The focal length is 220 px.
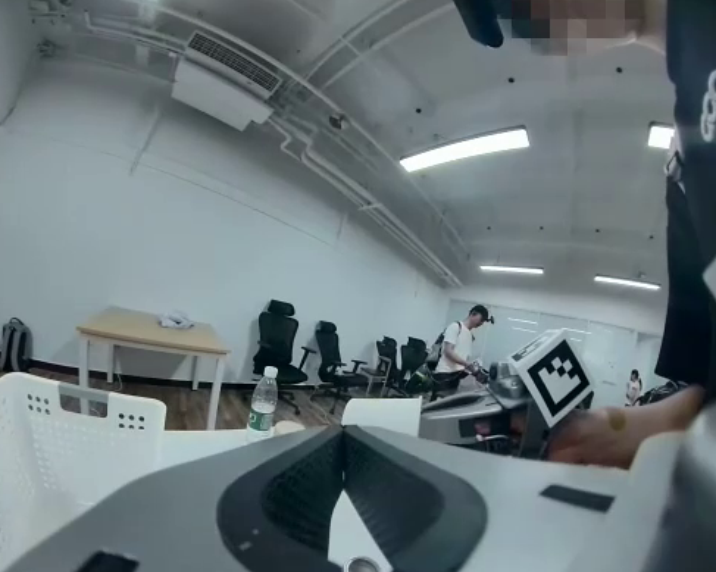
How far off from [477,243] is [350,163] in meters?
3.50

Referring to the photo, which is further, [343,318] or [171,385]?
[343,318]

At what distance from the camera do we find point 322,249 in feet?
10.13

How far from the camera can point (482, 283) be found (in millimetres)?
5322

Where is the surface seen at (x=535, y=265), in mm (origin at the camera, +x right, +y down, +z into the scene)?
(4318, -620, 4738)

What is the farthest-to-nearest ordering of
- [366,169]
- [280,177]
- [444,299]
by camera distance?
[444,299] > [366,169] > [280,177]

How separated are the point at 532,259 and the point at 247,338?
19.901 feet

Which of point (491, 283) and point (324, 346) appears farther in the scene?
point (491, 283)

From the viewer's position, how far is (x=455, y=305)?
18.493 feet

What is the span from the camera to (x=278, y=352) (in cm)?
238.0

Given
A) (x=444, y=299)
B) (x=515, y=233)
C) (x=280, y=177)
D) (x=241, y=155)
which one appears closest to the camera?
(x=241, y=155)

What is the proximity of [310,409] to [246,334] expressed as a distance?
1196mm

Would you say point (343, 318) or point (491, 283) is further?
point (491, 283)

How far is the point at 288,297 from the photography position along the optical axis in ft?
8.97

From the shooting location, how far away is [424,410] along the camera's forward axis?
9.06 inches

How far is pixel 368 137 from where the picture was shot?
2.07 m

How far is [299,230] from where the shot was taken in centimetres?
281.8

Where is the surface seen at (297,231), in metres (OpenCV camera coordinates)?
(-0.765, -0.717, 2.799)

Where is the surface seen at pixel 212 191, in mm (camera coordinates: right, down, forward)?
(-1503, -1049, 2021)

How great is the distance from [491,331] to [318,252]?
14.186 ft

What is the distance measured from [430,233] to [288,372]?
4.01 m

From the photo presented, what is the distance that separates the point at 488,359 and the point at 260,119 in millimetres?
5795

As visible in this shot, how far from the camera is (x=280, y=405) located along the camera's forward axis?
7.140ft
